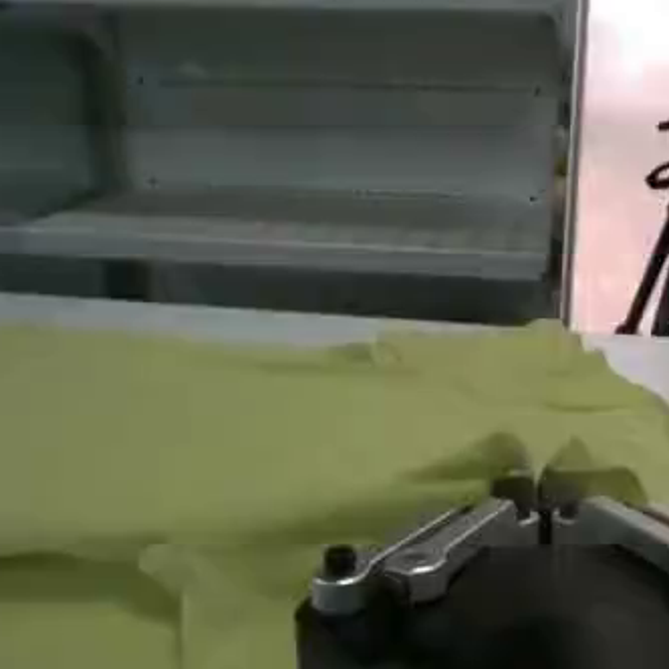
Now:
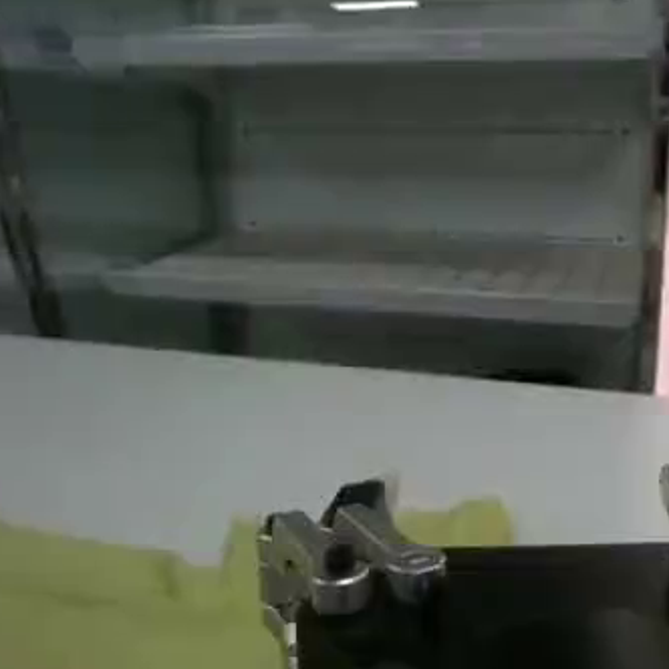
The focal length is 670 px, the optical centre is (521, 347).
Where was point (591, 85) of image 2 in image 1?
[502, 43]
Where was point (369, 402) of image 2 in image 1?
[270, 341]
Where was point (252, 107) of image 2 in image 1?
[147, 56]
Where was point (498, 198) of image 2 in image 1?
[410, 156]
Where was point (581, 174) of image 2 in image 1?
[493, 133]
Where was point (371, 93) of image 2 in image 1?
[276, 45]
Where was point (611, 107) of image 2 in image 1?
[522, 66]
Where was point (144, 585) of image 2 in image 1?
[27, 509]
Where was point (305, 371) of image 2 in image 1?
[203, 315]
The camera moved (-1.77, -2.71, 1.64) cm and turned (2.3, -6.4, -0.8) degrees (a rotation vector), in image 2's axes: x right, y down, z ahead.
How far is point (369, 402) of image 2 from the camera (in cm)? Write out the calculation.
In image 1: (270, 341)
Lens distortion: small
With the camera's turn undone = (270, 341) rotated by (-2.3, 6.4, 0.8) degrees = (352, 365)
Shift in y = 365 - 402 = -37 px
Pixels from centre = 365 - 347 = 18 px
Depth = (focal length * move down - pixels from centre * move ahead) / shift = (670 * (-2.71) - 18 * 1.64) / (-37) = (-1815.7 - 29.52) / (-37) = -1845.22 / (-37) = 49.9 cm
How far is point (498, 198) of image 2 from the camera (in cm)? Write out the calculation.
In image 1: (410, 156)
Lens distortion: small
With the camera's turn undone = (410, 156) rotated by (-2.3, 6.4, 0.8) degrees = (489, 186)
Shift in y = 186 - 198 = -12 px
Pixels from centre = 186 - 347 = -161 px
Depth = (focal length * move down - pixels from centre * move ahead) / shift = (670 * (-2.71) - (-161) * 1.64) / (-12) = (-1815.7 - (-264.04)) / (-12) = -1551.66 / (-12) = 129.3 cm
